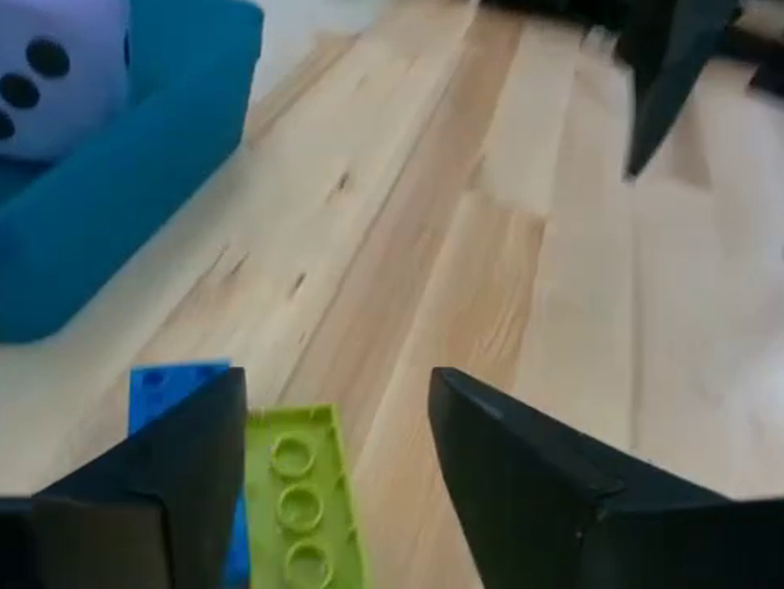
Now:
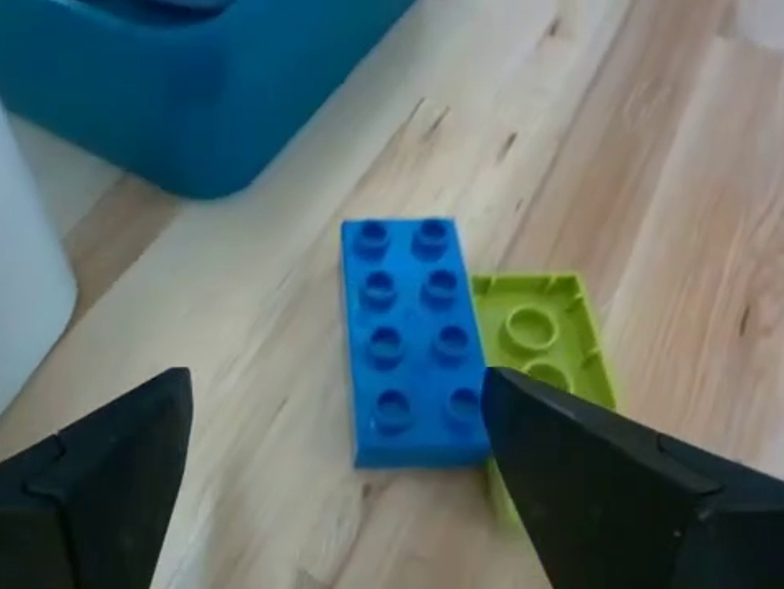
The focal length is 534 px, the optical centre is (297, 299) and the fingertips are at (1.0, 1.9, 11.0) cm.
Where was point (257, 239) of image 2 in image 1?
[63, 380]
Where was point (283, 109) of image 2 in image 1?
[89, 263]
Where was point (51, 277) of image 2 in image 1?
out of view
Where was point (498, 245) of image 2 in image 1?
[282, 376]
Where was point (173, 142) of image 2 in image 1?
out of view
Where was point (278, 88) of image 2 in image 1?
[79, 248]
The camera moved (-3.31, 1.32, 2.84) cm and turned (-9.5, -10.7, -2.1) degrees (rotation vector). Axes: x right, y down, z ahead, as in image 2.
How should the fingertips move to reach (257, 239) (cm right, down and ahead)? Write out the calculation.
Same point in image 1: (63, 380)
Lens distortion: small
With the camera's turn undone = (63, 380) rotated by (9.5, 10.7, 2.1) degrees = (175, 282)
Parallax in x = 175 - 257 = -82 px
Pixels from centre = 175 - 297 = -122 px
Depth = (focal length * move right - pixels from centre * move ahead) / parallax = (534 * (-3.31) - (-122) * 2.84) / (-82) = (-1767.54 - (-346.48)) / (-82) = -1421.06 / (-82) = 17.3 cm
Right of the camera = (x - centre x) * depth / focal length = (257 - 297) * 17.3 / 534 = -1.3 cm
Down from the camera = (y - centre y) * depth / focal length = (239 - 299) * 17.3 / 534 = -1.9 cm
From the fingertips = (right, down, depth) - fingertips = (-1.3, -1.9, 17.3) - (1.0, 1.9, 11.0) = (-2.3, -3.8, 6.3) cm
Between the fingers? no
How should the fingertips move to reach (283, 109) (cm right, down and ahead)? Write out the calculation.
Same point in image 1: (89, 263)
Lens distortion: small
With the camera's turn undone = (89, 263) rotated by (9.5, 10.7, 2.1) degrees = (197, 171)
Parallax in x = 197 - 283 = -86 px
Pixels from centre = 197 - 297 = -100 px
Depth = (focal length * move right - pixels from centre * move ahead) / parallax = (534 * (-3.31) - (-100) * 2.84) / (-86) = (-1767.54 - (-284)) / (-86) = -1483.54 / (-86) = 17.3 cm
Right of the camera = (x - centre x) * depth / focal length = (283 - 297) * 17.3 / 534 = -0.5 cm
Down from the camera = (y - centre y) * depth / focal length = (109 - 299) * 17.3 / 534 = -6.2 cm
From the fingertips = (right, down, depth) - fingertips = (-0.5, -6.2, 17.3) - (1.0, 1.9, 11.0) = (-1.5, -8.1, 6.3) cm
Between the fingers? no
